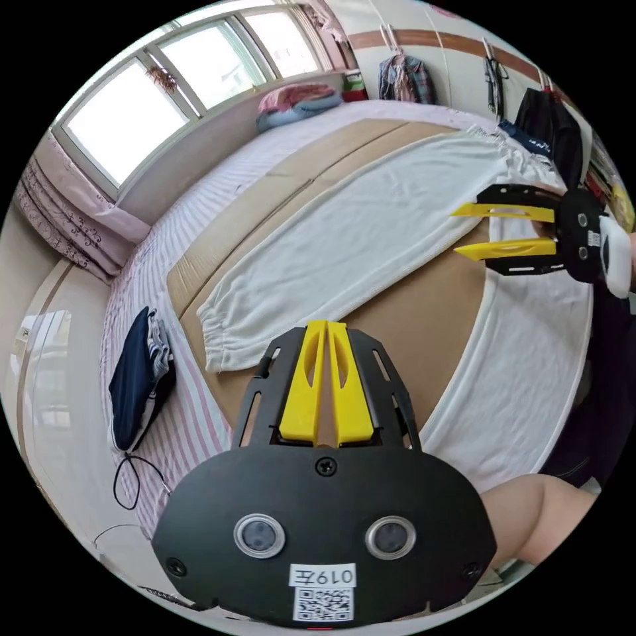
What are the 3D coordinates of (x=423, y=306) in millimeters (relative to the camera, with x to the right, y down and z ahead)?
(190, -31, 310)

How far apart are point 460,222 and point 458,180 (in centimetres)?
21.6

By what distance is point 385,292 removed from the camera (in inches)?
13.55

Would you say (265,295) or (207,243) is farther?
(207,243)

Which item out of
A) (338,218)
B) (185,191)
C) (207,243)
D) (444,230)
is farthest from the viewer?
(185,191)

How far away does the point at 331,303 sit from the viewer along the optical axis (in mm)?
370

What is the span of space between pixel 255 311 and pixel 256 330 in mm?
47

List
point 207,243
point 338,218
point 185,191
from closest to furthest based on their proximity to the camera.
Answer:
1. point 338,218
2. point 207,243
3. point 185,191

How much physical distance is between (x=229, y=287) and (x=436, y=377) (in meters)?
0.515

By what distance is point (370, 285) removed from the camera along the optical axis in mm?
358

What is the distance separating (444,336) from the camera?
0.916ft

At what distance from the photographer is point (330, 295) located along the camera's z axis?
37.9 cm

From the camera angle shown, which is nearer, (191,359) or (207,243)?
(191,359)

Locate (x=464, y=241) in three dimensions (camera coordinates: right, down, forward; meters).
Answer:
(0.326, -0.185, 0.322)

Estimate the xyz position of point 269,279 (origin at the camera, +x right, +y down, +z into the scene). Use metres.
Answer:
(-0.126, -0.108, 0.446)

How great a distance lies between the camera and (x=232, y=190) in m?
0.860

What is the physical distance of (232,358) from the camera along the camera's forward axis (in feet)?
1.257

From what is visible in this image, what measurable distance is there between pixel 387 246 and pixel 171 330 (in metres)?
0.743

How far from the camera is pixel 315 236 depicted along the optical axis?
1.490 feet

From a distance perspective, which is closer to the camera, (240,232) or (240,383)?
(240,383)

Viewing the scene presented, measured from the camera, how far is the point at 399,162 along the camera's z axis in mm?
473

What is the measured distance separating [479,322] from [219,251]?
75.9 centimetres

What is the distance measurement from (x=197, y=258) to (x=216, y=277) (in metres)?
0.227
